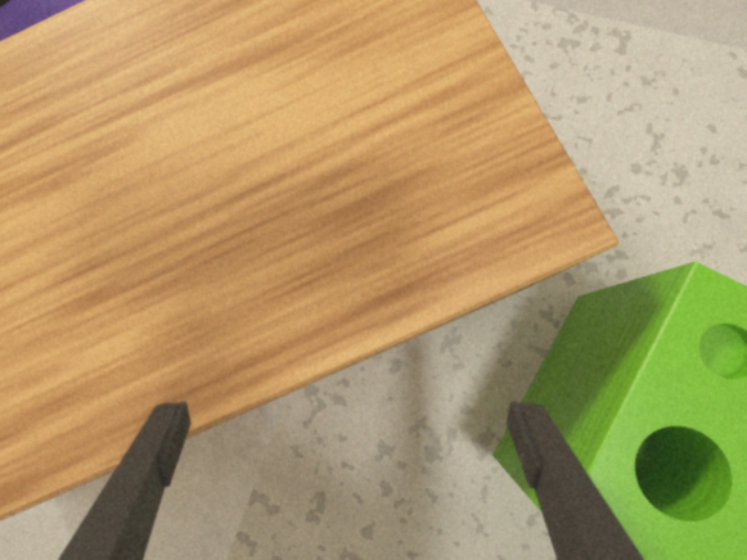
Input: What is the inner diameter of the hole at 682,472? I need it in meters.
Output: 0.019
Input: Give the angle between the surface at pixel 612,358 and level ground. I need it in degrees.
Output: 90
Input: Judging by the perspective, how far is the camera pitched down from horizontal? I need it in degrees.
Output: 82
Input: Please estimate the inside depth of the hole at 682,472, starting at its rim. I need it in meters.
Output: 0.031
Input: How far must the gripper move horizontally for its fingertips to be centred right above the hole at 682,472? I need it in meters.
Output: 0.072
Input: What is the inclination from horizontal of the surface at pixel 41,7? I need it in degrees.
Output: 65
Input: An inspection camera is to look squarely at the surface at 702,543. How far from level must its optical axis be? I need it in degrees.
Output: 90
